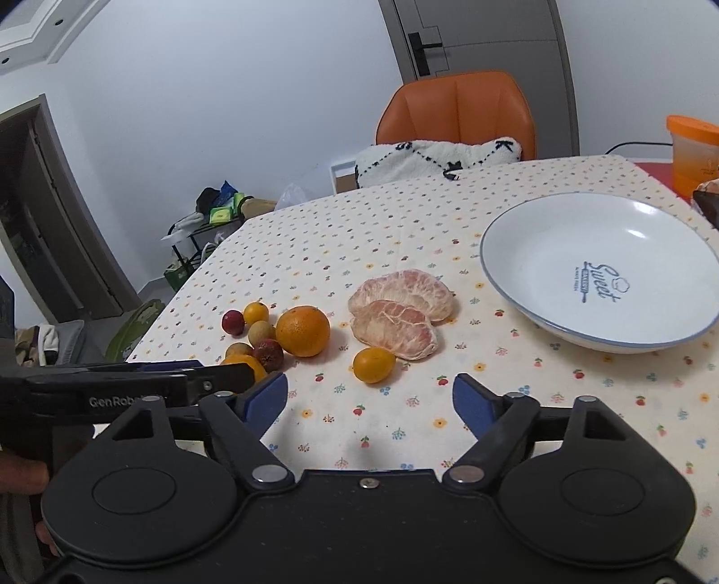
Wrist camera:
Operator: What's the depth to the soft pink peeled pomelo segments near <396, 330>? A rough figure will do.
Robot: 24 cm
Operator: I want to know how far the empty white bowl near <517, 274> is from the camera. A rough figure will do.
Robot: 25 cm
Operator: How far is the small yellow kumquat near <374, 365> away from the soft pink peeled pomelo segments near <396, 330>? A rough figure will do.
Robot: 3 cm
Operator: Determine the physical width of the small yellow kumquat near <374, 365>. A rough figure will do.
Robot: 3 cm
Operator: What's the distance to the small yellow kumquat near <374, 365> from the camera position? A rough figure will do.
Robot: 21 cm
